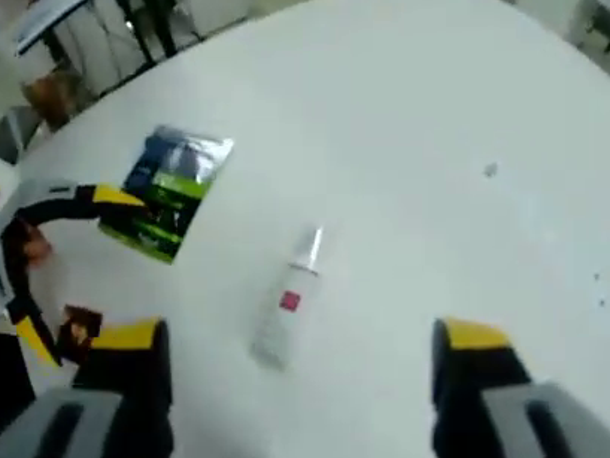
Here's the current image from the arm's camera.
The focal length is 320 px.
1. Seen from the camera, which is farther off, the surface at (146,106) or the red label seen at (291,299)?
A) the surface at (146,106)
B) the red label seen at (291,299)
A
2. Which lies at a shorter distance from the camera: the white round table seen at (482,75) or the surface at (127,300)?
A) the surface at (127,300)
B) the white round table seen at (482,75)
A
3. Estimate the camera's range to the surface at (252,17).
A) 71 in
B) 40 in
A
